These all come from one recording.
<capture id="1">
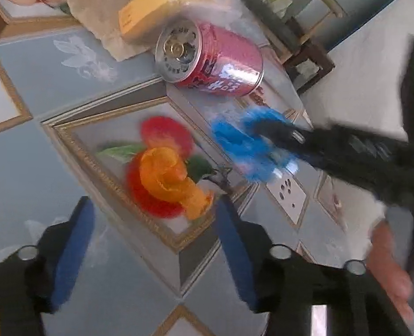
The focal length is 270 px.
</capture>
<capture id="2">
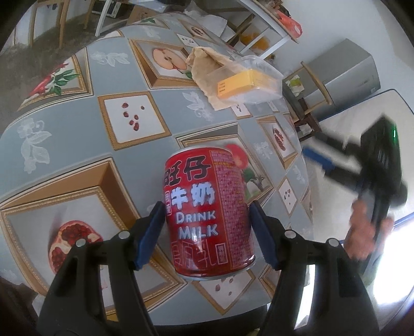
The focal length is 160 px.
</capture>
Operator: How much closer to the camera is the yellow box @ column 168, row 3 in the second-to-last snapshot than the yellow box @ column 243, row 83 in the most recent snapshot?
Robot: 1.3 inches
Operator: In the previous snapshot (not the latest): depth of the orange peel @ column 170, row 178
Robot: 6.7 inches
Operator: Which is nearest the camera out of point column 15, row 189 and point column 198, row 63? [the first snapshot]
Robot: point column 15, row 189
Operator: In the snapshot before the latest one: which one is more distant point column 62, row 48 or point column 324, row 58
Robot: point column 324, row 58
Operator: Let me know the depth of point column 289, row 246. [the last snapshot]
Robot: 2.6 inches
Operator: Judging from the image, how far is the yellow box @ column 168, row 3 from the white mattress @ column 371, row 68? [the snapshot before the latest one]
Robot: 76.3 inches
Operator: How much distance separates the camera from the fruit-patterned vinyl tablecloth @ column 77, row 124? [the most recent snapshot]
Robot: 4.4 inches
